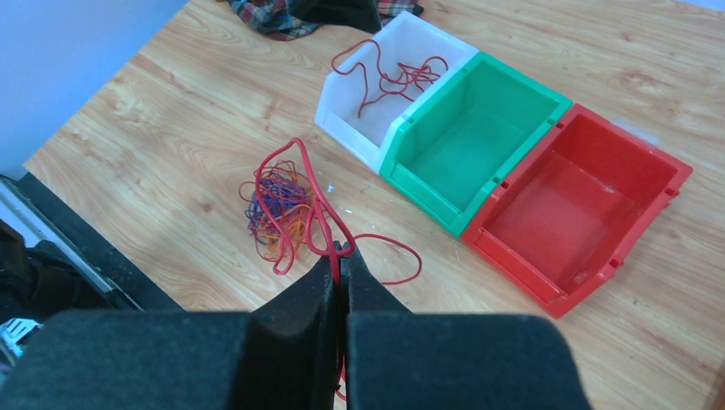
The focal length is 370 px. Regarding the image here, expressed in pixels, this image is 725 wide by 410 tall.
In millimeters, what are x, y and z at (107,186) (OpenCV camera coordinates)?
(-380, -25, 549)

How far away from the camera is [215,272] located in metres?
0.462

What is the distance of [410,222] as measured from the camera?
442 millimetres

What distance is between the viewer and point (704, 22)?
0.480 meters

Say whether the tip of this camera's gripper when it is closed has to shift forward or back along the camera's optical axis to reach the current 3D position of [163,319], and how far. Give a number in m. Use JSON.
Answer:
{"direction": "back", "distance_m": 0.116}

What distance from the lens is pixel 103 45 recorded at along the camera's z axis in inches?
25.40

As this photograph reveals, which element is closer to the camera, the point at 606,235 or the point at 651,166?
the point at 651,166

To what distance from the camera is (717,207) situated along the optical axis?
0.388m

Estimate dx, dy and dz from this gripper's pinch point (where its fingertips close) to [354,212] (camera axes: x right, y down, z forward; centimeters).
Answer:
(0.0, -0.8, 31.1)

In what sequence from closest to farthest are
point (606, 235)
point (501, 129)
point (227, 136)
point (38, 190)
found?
point (606, 235) < point (501, 129) < point (227, 136) < point (38, 190)

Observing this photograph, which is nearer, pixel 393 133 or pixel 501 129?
pixel 393 133

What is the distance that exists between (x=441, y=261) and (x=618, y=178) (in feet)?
0.696

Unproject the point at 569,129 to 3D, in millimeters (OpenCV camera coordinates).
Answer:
(227, -79, 393)

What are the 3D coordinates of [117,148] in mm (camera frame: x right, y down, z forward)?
(-382, -87, 577)

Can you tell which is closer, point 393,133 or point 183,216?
point 393,133

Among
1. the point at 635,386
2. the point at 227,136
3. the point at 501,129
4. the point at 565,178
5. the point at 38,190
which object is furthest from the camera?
the point at 38,190

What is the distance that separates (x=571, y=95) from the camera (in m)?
0.473

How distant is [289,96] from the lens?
1.824 ft

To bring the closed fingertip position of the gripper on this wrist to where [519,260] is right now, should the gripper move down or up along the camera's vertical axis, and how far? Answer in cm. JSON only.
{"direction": "down", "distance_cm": 3.7}

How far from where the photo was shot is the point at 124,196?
0.536 m

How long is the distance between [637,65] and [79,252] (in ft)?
2.627

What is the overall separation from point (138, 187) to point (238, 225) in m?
0.183

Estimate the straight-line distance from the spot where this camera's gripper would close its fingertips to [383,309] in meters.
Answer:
0.071

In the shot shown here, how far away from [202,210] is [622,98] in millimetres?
567

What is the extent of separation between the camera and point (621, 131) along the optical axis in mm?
357

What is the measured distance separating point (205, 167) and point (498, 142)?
1.322 feet

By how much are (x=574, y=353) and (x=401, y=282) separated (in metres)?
0.184
